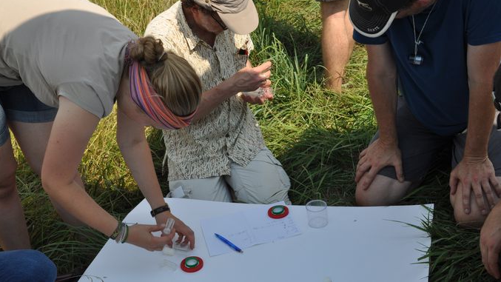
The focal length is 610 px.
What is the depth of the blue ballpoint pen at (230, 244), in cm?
242.4
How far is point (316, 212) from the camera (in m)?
2.518
